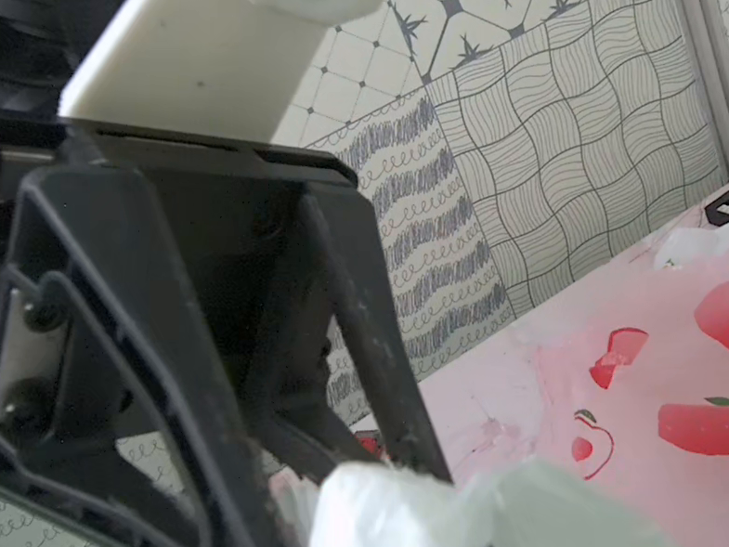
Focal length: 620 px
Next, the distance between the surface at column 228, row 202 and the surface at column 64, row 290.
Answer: ~40 mm
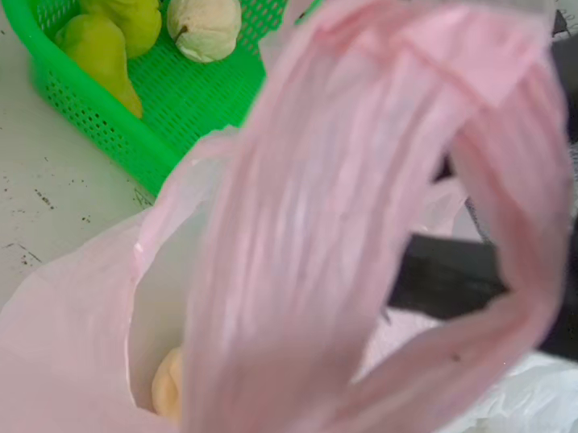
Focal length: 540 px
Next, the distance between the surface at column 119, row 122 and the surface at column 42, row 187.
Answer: ~96 mm
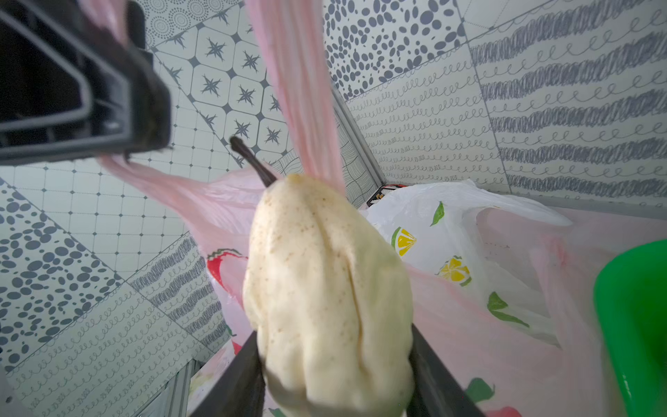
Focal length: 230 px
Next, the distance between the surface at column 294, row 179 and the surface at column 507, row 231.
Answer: ~424 mm
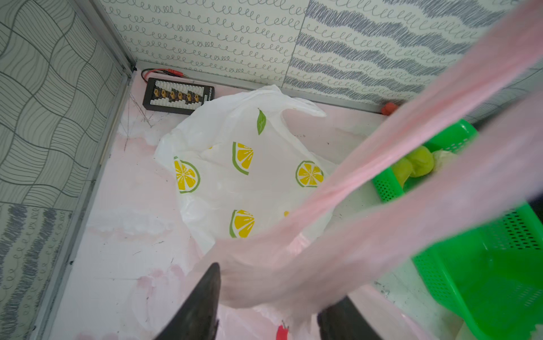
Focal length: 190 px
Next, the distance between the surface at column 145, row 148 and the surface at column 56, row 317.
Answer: ~287 mm
